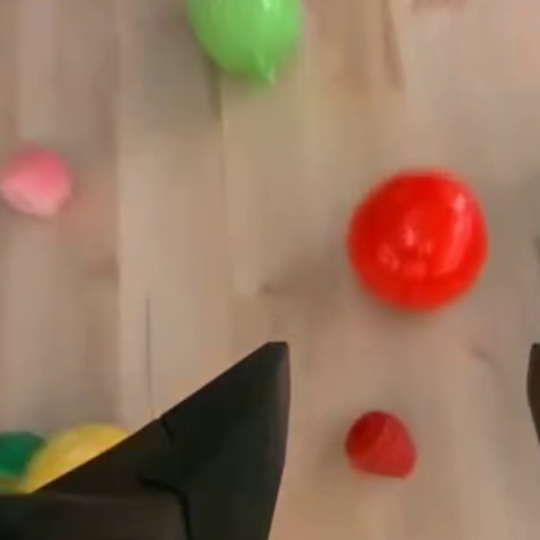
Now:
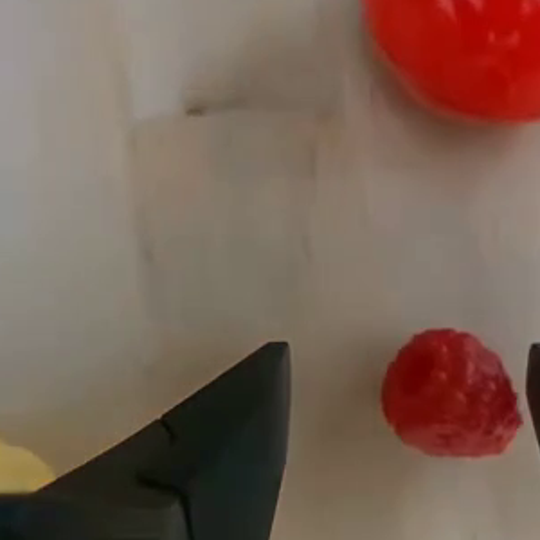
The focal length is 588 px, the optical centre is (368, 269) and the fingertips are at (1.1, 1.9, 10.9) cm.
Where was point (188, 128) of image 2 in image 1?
[259, 301]
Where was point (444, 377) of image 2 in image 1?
[373, 433]
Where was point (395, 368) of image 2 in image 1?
[352, 429]
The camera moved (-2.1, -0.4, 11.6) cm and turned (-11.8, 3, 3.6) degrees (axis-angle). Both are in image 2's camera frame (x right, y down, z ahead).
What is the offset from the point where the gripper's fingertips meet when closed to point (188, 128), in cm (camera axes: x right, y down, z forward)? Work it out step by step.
Same point in image 1: (259, 301)
Lens distortion: small
Without the rotation = (259, 301) rotated by (11.8, -3, -3.6) degrees = (224, 187)
Disparity in y = 187 - 128 = 59 px
Pixels from centre = 187 - 269 = -82 px
Depth = (focal length * move down - pixels from centre * move ahead) / disparity = (588 * (-0.4) - (-82) * 11.6) / 59 = (-235.2 - (-951.2)) / 59 = 716 / 59 = 12.1 cm
Right of the camera = (x - centre x) * depth / focal length = (188 - 368) * 12.1 / 588 = -3.7 cm
Down from the camera = (y - centre y) * depth / focal length = (128 - 269) * 12.1 / 588 = -2.9 cm
From the fingertips = (right, down, depth) - fingertips = (-3.7, -2.9, 12.1) - (1.1, 1.9, 10.9) = (-4.8, -4.8, 1.2) cm
Would the fingertips close on that exact spot? no
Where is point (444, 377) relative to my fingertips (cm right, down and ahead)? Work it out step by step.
Same point in image 1: (373, 433)
Lens distortion: small
Without the rotation = (373, 433) rotated by (11.8, -3, -3.6) degrees = (349, 308)
Disparity in x = 349 - 444 = -95 px
Pixels from centre = 349 - 368 = -19 px
Depth = (focal length * move right - pixels from centre * move ahead) / disparity = (588 * (-2.1) - (-19) * 11.6) / (-95) = (-1234.8 - (-220.4)) / (-95) = -1014.4 / (-95) = 10.7 cm
Right of the camera = (x - centre x) * depth / focal length = (444 - 368) * 10.7 / 588 = 1.4 cm
Down from the camera = (y - centre y) * depth / focal length = (377 - 269) * 10.7 / 588 = 2.0 cm
From the fingertips = (right, down, depth) - fingertips = (1.4, 2.0, 10.7) - (1.1, 1.9, 10.9) = (0.3, 0.1, -0.2) cm
Would the fingertips close on that exact spot? yes
